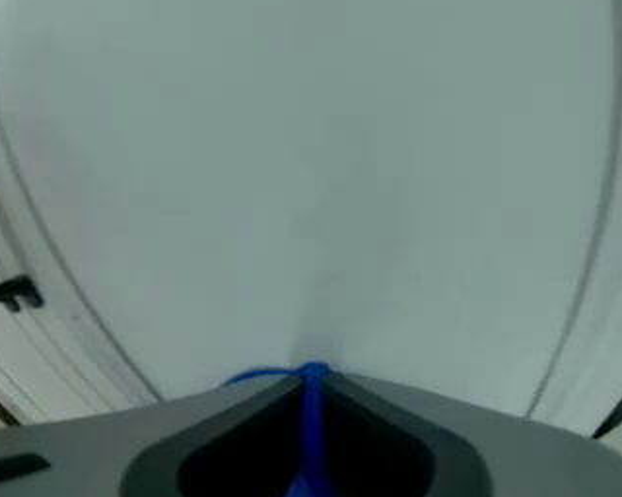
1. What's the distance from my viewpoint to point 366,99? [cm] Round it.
6 cm
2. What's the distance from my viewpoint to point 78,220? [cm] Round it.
9 cm
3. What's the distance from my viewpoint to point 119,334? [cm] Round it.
13 cm
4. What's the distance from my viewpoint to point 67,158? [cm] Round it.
8 cm
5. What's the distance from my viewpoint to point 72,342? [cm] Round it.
14 cm
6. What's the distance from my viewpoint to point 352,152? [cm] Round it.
7 cm
